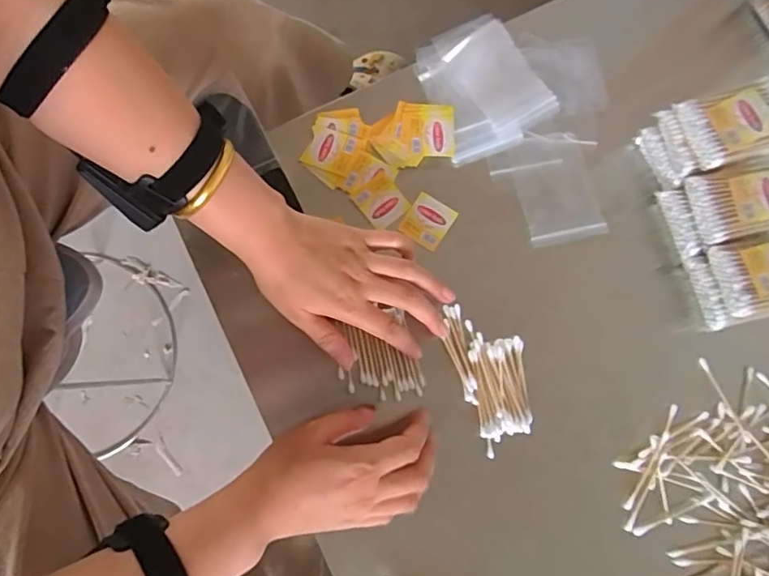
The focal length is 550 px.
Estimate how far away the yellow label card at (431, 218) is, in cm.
49.4
